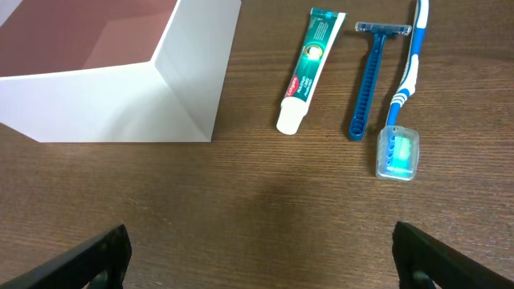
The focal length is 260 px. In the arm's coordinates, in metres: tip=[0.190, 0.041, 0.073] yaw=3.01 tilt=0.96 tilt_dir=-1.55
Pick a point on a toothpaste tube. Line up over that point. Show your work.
Toothpaste tube: at (309, 68)
Going straight down, the gripper lands at: (282, 262)
Error right in the image ≈ 0.030 m
Error up in the image ≈ 0.144 m
Image right, in the arm's axes = (cos(yaw), sin(yaw)) = (cos(3.01), sin(3.01)) = (-0.991, 0.131)
Image up, in the arm's axes = (-sin(yaw), cos(yaw)) = (-0.131, -0.991)
Move = error right × image right + error up × image up = 0.030 × (-0.991, 0.131) + 0.144 × (-0.131, -0.991) = (-0.049, -0.139) m
New position = tip + move = (0.190, 0.041) + (-0.049, -0.139) = (0.141, -0.098) m
Length of the move = √((-0.049)² + (-0.139)²) = 0.147 m
Lined up to begin with (within 0.02 m)? 0.147 ≥ 0.02, so no
